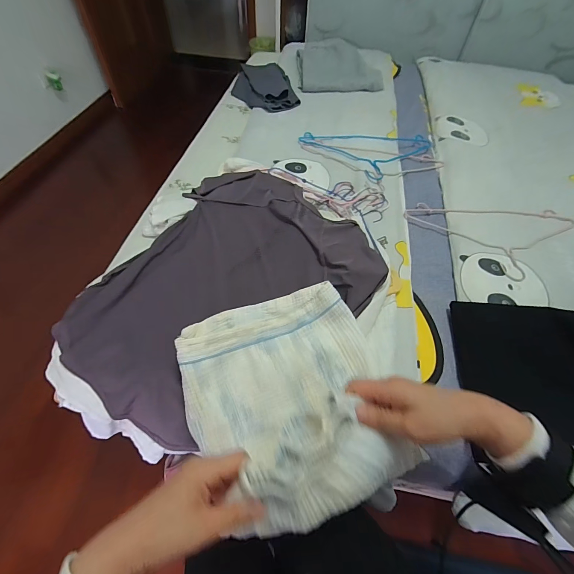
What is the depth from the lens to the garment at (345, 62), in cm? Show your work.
Edges: (298, 73), (380, 71)
Actual span across the view ≈ 28.6 cm
Span in pixels = √((380 - 298)² + (73 - 71)²) = 82 px
Focal length ≈ 300 px
Depth = focal length · actual span / span in pixels = 300 · 28.6 / 82 = 104.6 cm
